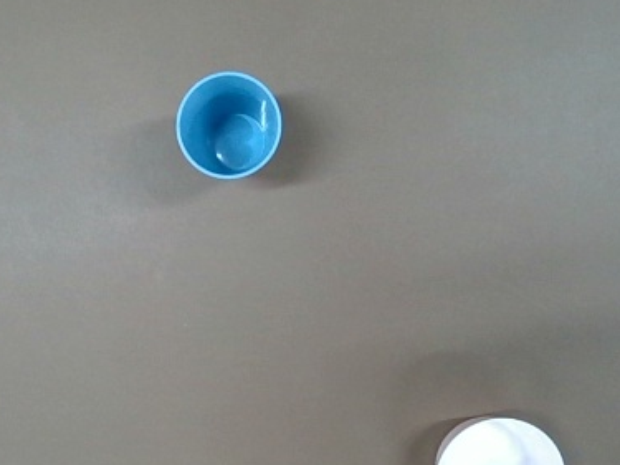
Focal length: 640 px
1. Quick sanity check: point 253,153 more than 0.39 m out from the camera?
Yes
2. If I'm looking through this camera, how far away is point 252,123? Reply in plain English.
It's 0.604 m away.
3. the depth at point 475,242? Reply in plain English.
Depth: 0.624 m.
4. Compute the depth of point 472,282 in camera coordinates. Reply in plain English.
0.624 m.
